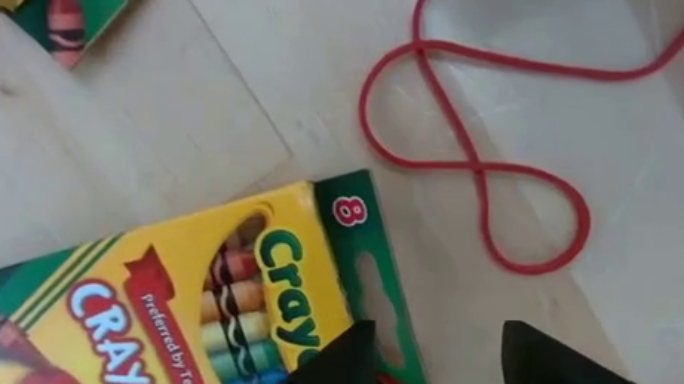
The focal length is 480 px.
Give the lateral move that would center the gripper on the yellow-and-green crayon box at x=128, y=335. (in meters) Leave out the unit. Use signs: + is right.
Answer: -0.075
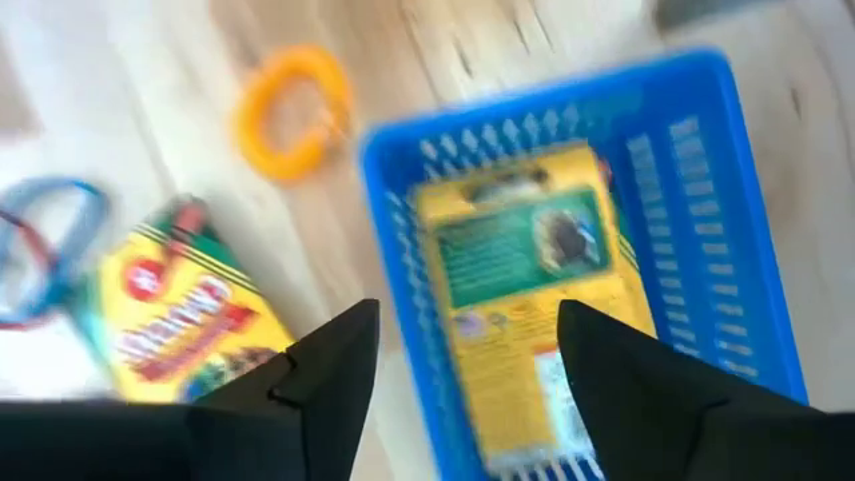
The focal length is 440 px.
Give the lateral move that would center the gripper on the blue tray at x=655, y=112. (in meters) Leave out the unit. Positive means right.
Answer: 0.067
